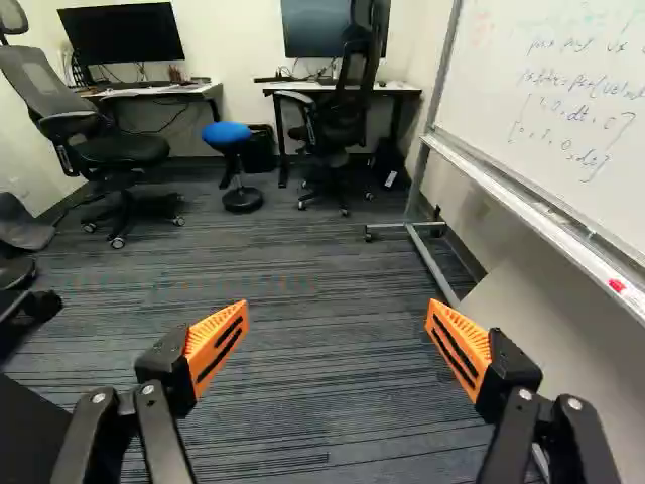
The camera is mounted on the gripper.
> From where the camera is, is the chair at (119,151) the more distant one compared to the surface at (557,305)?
yes
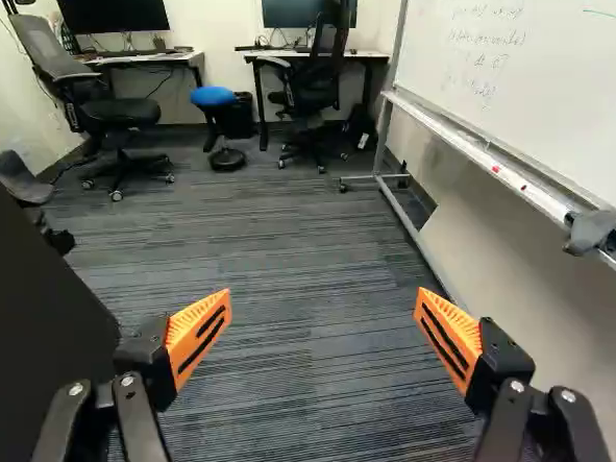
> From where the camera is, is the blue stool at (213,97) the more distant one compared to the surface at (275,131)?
no
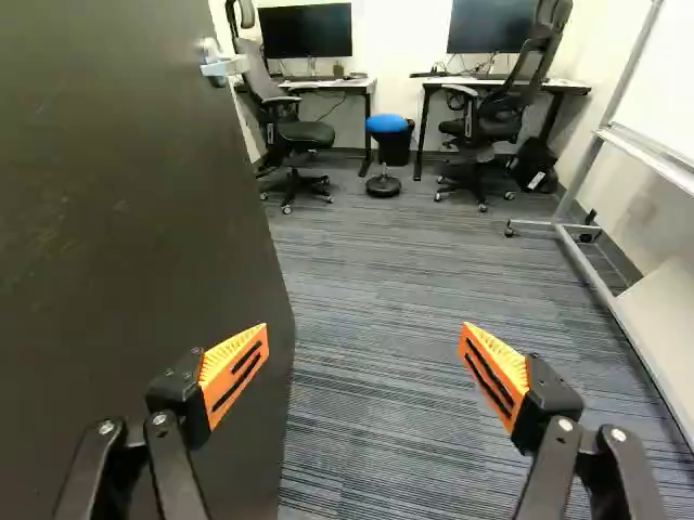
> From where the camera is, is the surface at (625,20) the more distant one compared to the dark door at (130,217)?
yes
